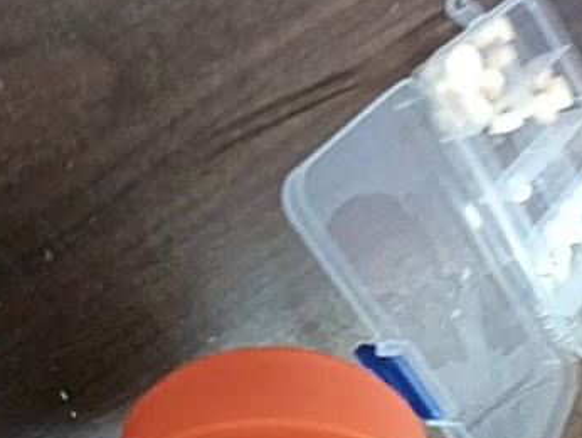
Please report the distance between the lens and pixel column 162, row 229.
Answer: Looks like 15.1 centimetres.
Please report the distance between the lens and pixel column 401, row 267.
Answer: Looks like 17.7 centimetres.
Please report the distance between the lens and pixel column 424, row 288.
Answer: Looks like 18.0 centimetres.
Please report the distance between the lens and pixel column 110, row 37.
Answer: Looks like 14.6 centimetres.
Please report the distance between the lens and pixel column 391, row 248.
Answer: Looks like 17.6 centimetres.
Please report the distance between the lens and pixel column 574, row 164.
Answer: Looks like 19.9 centimetres.
